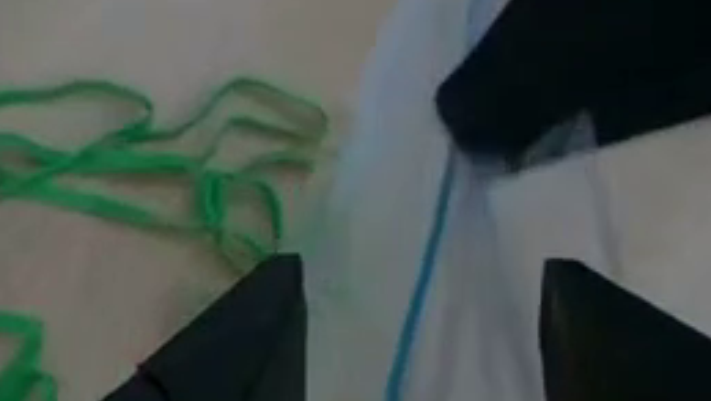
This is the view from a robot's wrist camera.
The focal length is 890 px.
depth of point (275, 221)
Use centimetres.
30.7
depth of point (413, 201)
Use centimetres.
33.3
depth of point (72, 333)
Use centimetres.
27.1
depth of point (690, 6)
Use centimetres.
10.8
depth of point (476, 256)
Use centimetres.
33.9
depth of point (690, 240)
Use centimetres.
38.6
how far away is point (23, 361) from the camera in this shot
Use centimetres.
26.2
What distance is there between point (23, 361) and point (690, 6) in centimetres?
21.8
